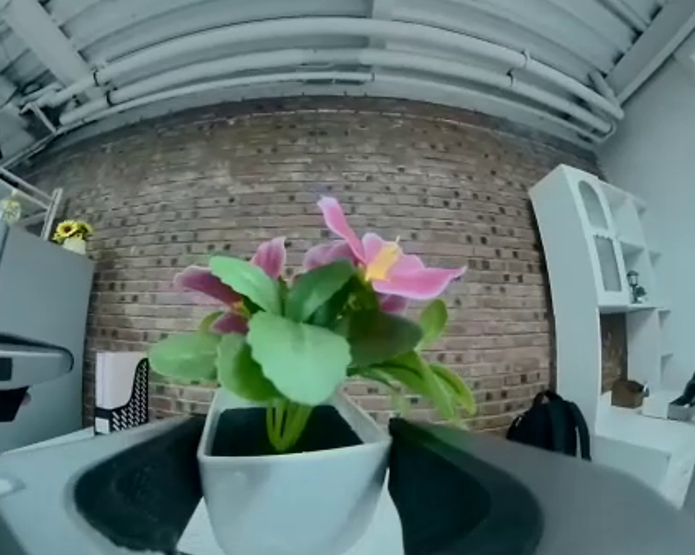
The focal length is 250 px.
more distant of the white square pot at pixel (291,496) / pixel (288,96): pixel (288,96)
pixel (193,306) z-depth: 915 millimetres
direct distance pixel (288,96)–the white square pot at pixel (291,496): 1720 millimetres
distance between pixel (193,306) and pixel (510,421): 1536 millimetres
